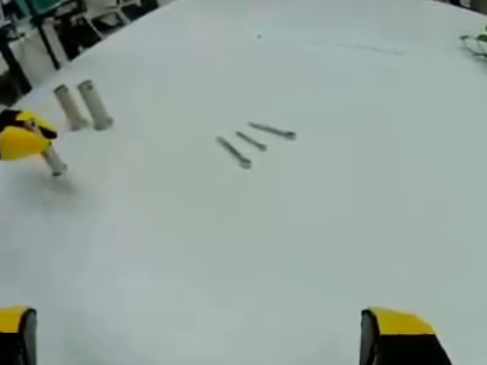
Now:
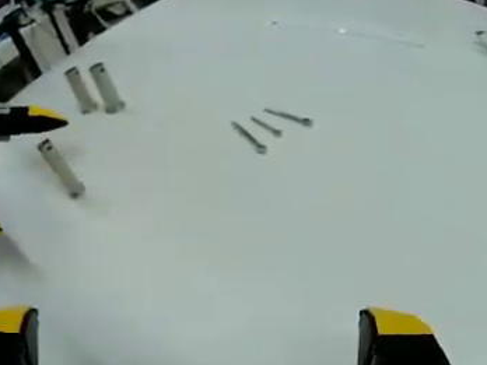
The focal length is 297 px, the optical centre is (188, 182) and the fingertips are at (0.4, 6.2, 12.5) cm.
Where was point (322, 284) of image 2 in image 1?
[314, 292]
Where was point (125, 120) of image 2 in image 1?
[113, 137]
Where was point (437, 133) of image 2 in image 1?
[422, 140]
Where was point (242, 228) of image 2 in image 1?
[230, 240]
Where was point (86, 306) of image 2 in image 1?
[79, 317]
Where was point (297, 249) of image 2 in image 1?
[286, 259]
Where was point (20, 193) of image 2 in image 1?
[13, 208]
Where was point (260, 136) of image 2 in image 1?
[244, 151]
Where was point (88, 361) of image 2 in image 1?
out of view
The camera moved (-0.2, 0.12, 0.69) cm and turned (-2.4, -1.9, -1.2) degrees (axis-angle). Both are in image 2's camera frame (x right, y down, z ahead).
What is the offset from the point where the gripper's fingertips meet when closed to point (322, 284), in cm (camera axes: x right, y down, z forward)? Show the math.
In image 1: (314, 292)
Lens distortion: too large to triangulate
Depth ≈ 15.3 cm
Right of the camera ≈ 7.8 cm
Down from the camera ≈ 5.9 cm
From the fingertips = (right, down, depth) - fingertips = (7.8, 5.9, 15.3) - (0.4, 6.2, 12.5) = (7.4, -0.3, 2.8) cm
Is that point where the fingertips would close? no
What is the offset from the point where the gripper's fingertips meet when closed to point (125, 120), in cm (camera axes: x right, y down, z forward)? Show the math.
In image 1: (113, 137)
Lens distortion: small
With the camera's turn undone = (113, 137) rotated by (2.4, 1.9, 1.2) degrees = (124, 123)
Disparity in y = 123 - 120 = 3 px, too small to triangulate
Depth ≈ 33.5 cm
Right of the camera ≈ -7.4 cm
Down from the camera ≈ -7.2 cm
From the fingertips = (right, down, depth) - fingertips = (-7.4, -7.2, 33.5) - (0.4, 6.2, 12.5) = (-7.8, -13.4, 21.0) cm
Is that point where the fingertips would close? no
